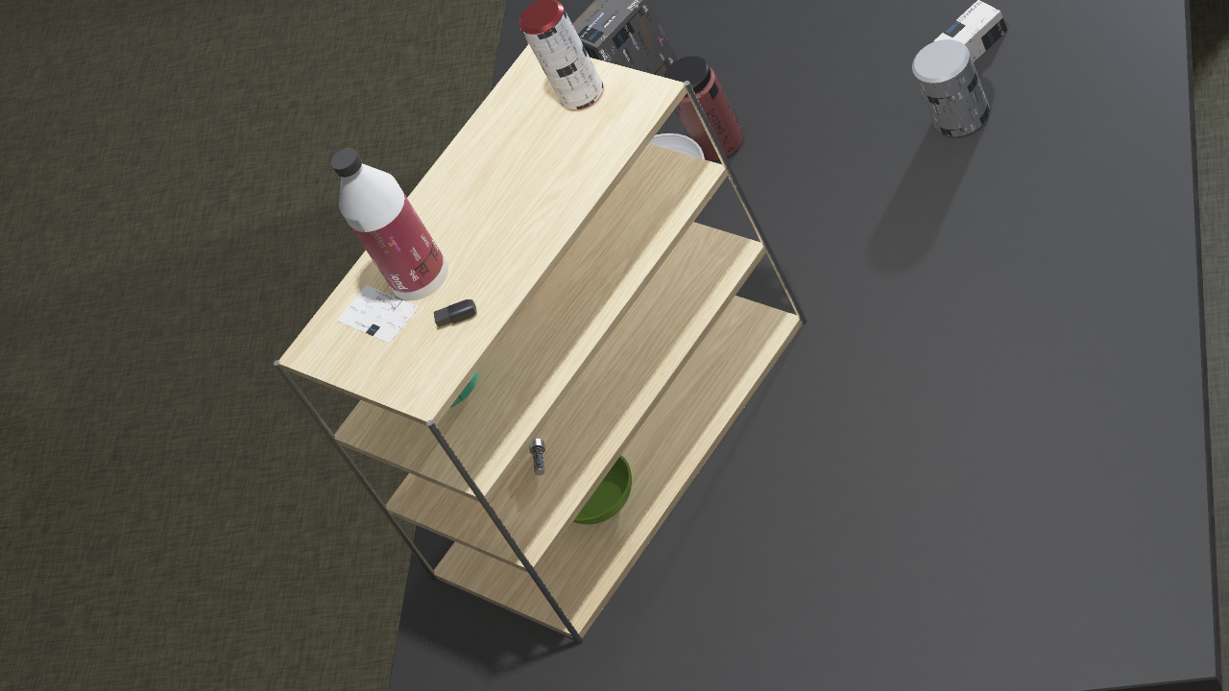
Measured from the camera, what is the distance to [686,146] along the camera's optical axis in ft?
11.723

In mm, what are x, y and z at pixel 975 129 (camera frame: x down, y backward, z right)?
(-276, -3444, 461)

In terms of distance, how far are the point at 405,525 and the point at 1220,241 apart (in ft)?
4.617

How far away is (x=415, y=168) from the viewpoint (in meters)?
5.054

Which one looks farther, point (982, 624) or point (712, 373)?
point (712, 373)

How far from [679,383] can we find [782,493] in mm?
232

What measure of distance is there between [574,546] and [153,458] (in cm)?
175.7

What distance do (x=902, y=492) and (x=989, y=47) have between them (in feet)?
2.311

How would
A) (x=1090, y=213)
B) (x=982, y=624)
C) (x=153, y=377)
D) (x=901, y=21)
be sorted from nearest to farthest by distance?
(x=982, y=624)
(x=1090, y=213)
(x=901, y=21)
(x=153, y=377)

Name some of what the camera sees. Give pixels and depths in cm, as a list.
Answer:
- jar (710, 104): 350.7 cm
- card (377, 314): 298.7 cm

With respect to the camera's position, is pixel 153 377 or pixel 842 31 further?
pixel 153 377

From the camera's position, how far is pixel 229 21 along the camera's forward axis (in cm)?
554.0

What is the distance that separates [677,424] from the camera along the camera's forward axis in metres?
3.311

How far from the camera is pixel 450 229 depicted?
3030 millimetres

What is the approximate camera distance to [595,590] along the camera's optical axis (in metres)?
3.196

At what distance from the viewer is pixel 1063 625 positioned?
9.668ft

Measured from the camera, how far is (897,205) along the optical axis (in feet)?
11.218

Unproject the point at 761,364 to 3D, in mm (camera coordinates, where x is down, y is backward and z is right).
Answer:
(23, -3322, 181)
